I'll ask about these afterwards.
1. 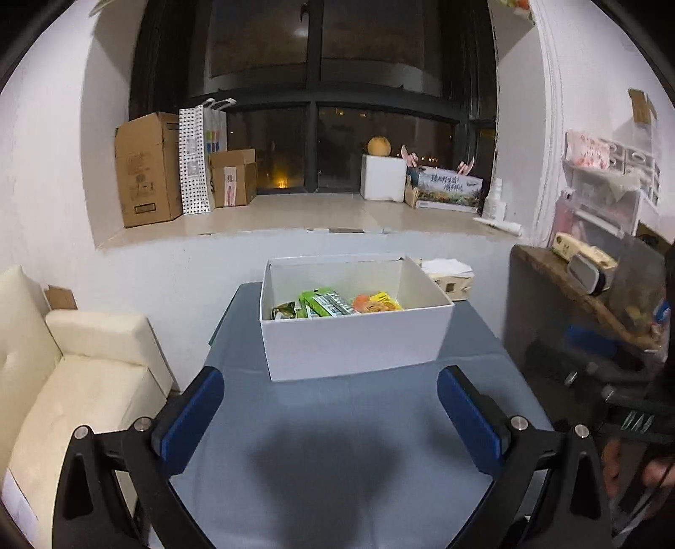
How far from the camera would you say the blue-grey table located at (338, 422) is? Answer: 32.4 centimeters
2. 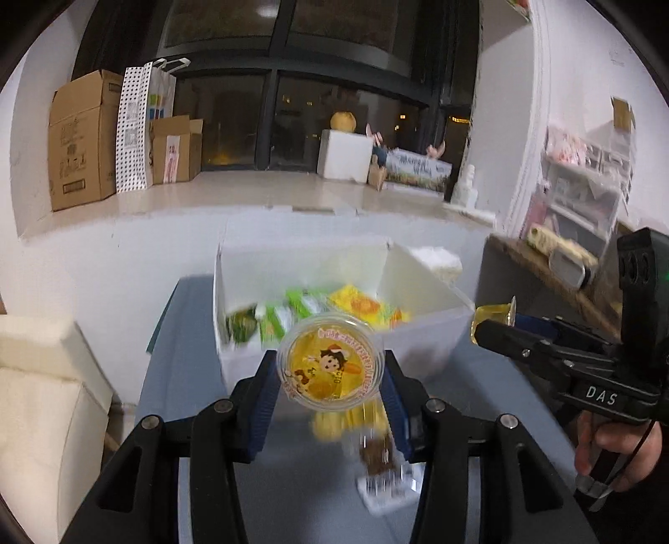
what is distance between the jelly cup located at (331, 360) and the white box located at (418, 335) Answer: 16.8 centimeters
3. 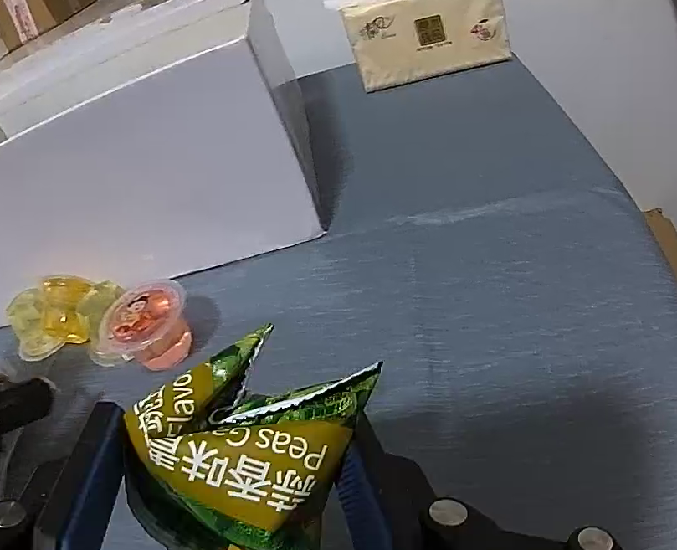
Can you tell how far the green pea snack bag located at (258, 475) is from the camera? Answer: 9.4 centimeters
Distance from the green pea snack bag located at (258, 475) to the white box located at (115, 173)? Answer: 20.0 centimeters
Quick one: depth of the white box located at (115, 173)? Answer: 24.3 centimeters
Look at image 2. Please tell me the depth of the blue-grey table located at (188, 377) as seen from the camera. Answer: 27.4 centimeters
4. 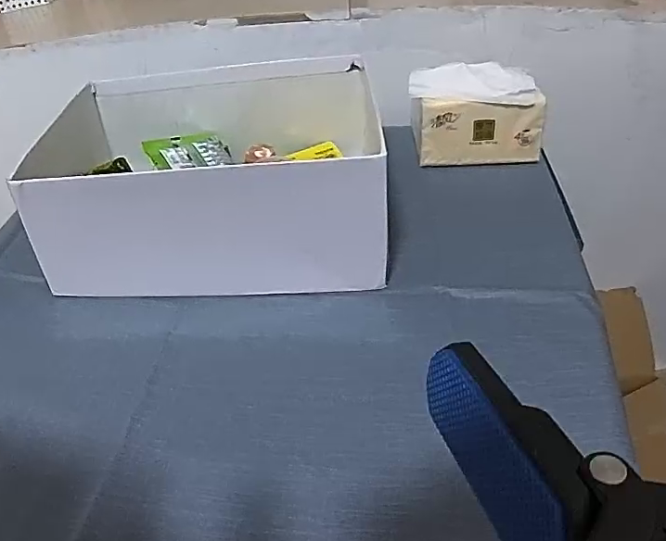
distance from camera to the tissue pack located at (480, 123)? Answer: 55.0 centimeters
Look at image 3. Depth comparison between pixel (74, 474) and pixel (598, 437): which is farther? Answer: pixel (598, 437)
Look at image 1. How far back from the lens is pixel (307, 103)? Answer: 88.2 centimeters
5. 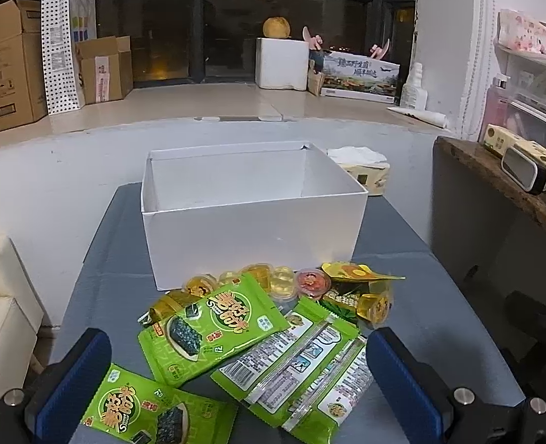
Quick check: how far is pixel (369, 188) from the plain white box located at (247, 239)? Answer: 36.2 centimeters
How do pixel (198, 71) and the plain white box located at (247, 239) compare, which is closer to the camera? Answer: the plain white box located at (247, 239)
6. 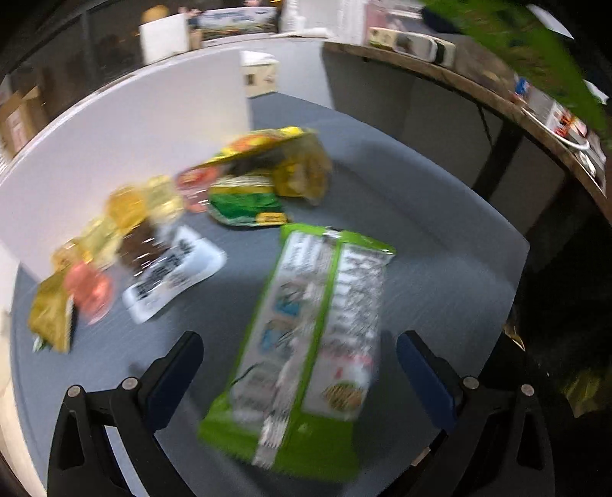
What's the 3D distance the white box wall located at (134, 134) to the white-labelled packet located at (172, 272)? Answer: 13.0 centimeters
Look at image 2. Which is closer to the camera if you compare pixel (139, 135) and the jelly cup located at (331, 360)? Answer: the jelly cup located at (331, 360)
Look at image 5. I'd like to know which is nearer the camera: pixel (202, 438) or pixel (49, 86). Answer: pixel (202, 438)
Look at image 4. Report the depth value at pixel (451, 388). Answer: 11.5 centimeters
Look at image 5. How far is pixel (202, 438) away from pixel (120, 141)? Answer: 59.6 centimeters
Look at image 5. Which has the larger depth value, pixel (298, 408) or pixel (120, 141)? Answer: pixel (120, 141)
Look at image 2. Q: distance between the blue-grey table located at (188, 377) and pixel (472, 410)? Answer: 37.4 centimeters
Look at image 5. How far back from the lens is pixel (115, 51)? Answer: 73.5 centimeters
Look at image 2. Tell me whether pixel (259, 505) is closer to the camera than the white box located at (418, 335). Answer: yes
